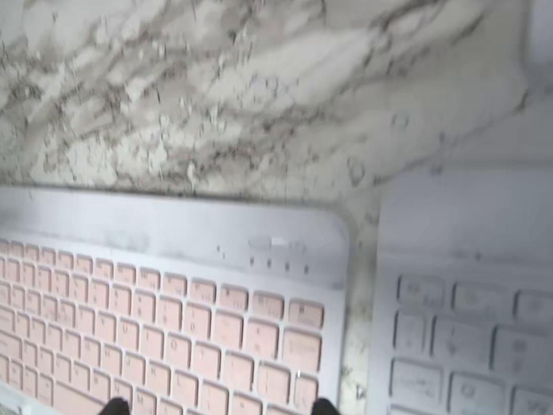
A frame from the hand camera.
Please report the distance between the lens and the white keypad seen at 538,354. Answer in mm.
roughly 124mm
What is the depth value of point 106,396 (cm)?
roughly 18.9cm
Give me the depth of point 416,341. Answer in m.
roughly 0.136m
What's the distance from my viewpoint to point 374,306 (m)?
roughly 0.141m
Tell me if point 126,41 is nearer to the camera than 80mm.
no
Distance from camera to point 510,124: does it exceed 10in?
no
